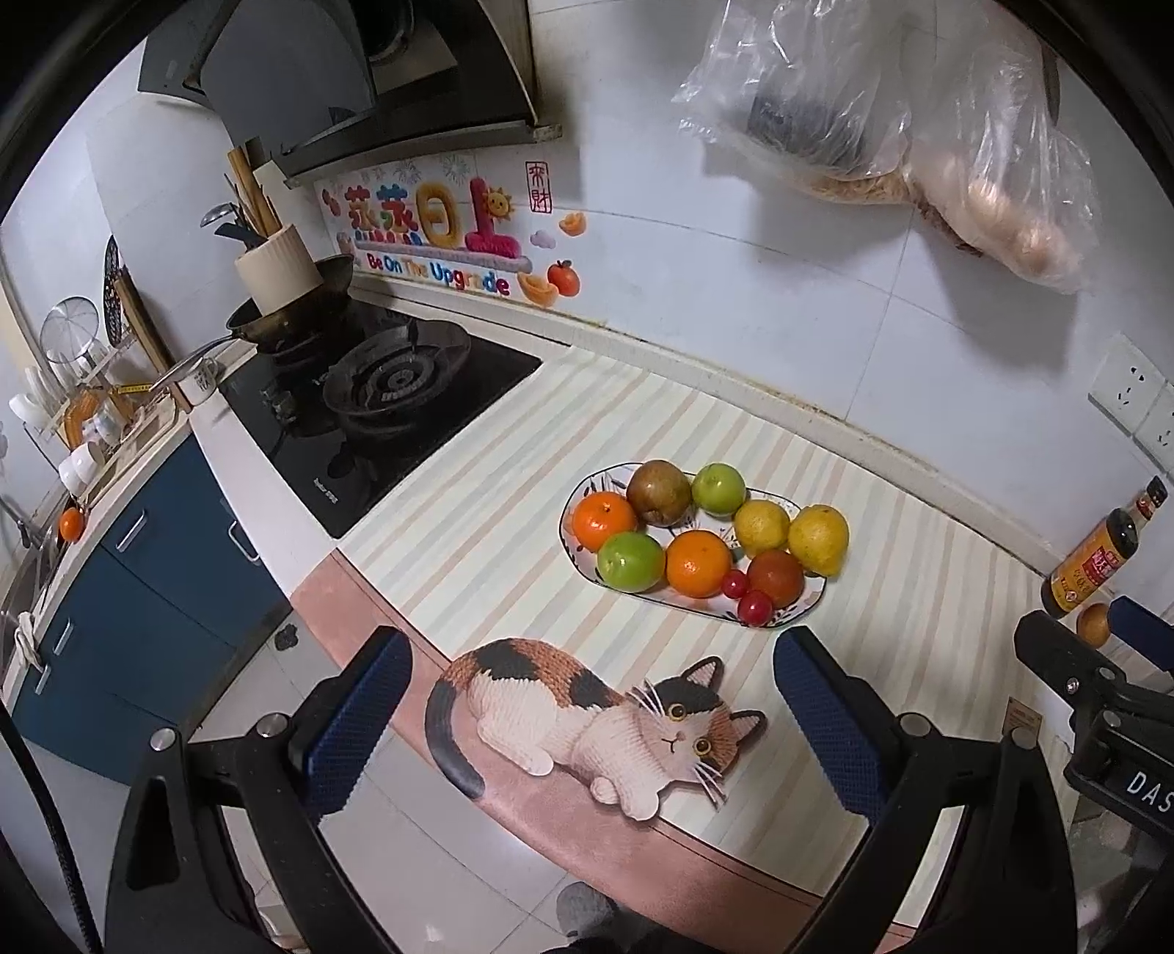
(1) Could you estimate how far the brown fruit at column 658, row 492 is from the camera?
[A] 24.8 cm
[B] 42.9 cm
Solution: B
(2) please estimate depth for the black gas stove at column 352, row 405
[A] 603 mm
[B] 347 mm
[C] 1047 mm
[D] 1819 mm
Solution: A
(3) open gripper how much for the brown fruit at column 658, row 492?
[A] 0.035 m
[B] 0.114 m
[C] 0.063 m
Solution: C
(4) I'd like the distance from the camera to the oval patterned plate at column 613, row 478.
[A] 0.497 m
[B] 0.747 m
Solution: A
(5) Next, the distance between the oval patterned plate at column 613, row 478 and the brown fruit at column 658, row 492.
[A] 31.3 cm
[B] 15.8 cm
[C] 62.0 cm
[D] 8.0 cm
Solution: D
